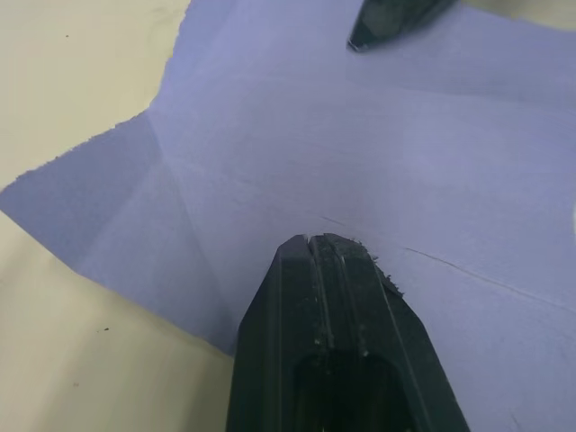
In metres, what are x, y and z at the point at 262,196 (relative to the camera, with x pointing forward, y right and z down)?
(0.109, -0.008, -0.006)

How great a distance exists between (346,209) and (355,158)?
0.74 inches

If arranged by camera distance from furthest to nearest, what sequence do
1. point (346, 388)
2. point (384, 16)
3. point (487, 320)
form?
point (384, 16)
point (487, 320)
point (346, 388)

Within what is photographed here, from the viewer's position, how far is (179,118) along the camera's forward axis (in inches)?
5.03

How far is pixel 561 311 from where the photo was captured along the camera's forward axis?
0.082 metres

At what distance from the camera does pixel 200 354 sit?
0.299 feet

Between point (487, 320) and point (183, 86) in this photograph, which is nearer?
point (487, 320)

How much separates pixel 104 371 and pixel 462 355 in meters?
0.088

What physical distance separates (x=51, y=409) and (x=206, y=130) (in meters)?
0.091

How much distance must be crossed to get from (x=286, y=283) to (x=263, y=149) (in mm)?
64

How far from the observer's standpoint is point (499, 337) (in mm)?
80

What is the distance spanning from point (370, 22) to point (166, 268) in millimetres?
117

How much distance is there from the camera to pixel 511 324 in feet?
0.267

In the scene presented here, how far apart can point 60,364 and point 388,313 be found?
86mm

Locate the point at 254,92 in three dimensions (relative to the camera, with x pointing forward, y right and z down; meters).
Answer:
(0.132, -0.013, -0.046)

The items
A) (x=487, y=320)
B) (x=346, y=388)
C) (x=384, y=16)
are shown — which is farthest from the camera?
(x=384, y=16)

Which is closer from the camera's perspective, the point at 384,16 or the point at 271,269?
the point at 271,269

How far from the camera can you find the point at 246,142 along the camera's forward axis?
12.1 cm

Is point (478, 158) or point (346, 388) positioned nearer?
point (346, 388)

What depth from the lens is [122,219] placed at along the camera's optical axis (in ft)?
0.336

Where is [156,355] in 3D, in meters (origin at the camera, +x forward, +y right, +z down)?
(0.091, -0.034, 0.036)

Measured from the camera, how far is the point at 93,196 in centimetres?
10.3

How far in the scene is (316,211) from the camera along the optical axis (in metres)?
0.105
